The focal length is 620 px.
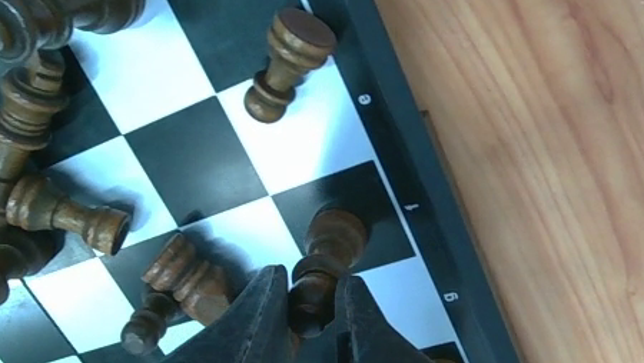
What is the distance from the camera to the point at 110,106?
17.1 centimetres

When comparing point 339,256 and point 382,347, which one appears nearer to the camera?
point 382,347

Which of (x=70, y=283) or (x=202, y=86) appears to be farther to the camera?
(x=70, y=283)

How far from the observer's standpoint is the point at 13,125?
16.3cm

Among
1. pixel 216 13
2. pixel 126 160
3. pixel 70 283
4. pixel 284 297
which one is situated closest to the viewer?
pixel 284 297

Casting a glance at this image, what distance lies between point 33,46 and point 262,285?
65 millimetres

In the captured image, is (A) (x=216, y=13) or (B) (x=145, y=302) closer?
(A) (x=216, y=13)

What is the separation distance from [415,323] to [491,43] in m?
0.083

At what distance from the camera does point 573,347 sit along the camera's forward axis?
0.195m

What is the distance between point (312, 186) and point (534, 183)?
0.208 ft

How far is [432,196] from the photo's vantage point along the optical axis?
16.4cm

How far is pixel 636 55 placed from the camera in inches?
6.10

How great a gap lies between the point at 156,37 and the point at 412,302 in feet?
0.335

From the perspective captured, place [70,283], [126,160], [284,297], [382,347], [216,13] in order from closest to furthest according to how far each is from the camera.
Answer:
1. [382,347]
2. [284,297]
3. [216,13]
4. [126,160]
5. [70,283]

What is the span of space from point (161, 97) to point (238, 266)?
5.5 cm

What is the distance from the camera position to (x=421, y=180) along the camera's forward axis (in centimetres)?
16.3

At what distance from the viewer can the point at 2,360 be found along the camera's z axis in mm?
224

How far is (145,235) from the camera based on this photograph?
0.615 feet

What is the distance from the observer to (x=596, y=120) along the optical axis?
0.164 m

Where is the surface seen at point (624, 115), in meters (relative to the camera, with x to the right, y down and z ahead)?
(0.081, -0.018, 0.162)

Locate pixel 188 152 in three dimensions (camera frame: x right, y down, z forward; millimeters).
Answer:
(-37, -8, 172)

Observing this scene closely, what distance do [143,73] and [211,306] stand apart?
0.067 meters

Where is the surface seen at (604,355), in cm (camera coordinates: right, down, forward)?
(9.2, 5.7, 19.4)
